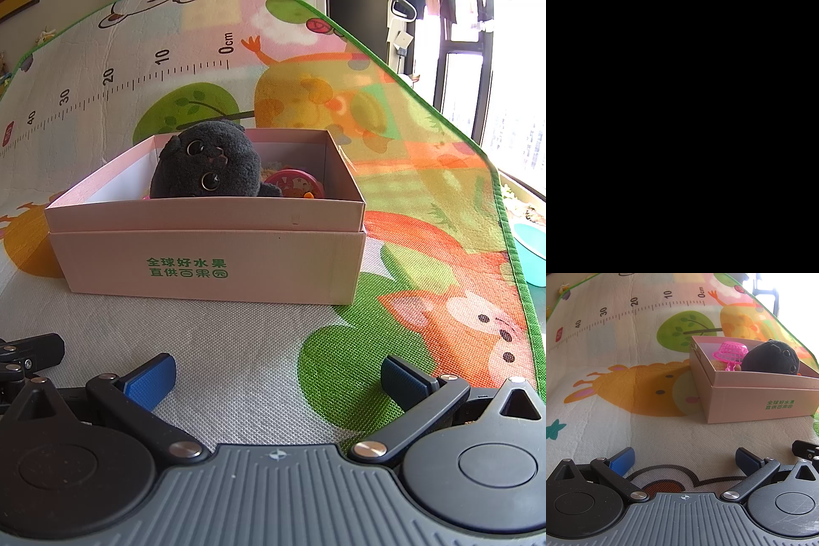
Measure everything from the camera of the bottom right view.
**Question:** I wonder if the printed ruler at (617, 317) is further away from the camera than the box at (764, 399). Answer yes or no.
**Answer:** Yes

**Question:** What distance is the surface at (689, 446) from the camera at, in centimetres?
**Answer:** 17.0 centimetres

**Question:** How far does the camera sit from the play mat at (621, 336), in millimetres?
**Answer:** 376 millimetres

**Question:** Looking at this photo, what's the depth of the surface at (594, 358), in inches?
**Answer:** 14.9 inches

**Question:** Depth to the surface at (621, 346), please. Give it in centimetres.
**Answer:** 38.0 centimetres

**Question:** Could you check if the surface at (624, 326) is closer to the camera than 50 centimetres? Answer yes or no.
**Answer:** Yes

